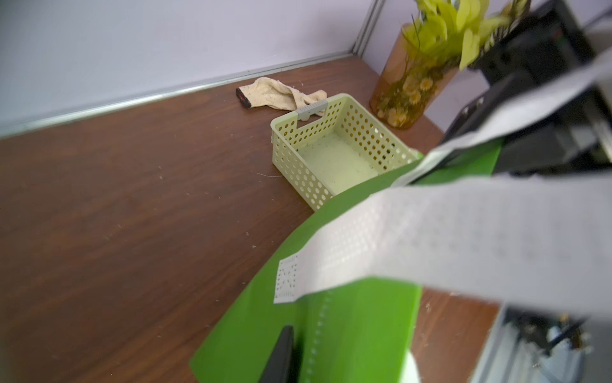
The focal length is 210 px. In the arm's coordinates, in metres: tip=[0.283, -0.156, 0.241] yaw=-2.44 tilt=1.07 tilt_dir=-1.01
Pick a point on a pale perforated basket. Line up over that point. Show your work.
Pale perforated basket: pixel (328, 154)
Spot straight below the gripper: (306, 329)
Gap right in the picture ≈ 0.103 m
Gap up in the picture ≈ 0.340 m
Picture right, in the arm's axes = (cos(yaw), sin(yaw)) = (cos(-2.44), sin(-2.44)) = (-0.764, -0.645)
Picture up, in the arm's axes = (-sin(yaw), cos(yaw)) = (0.645, -0.764)
Move = gap right × picture right + gap up × picture up = 0.103 × (-0.764, -0.645) + 0.340 × (0.645, -0.764) = (0.141, -0.326) m
New position = tip + move = (0.283, -0.156) + (0.141, -0.326) = (0.424, -0.482) m
Length of the move = √(0.141² + (-0.326)²) = 0.355 m
Already lined up (within 0.02 m)? 0.355 ≥ 0.02, so no
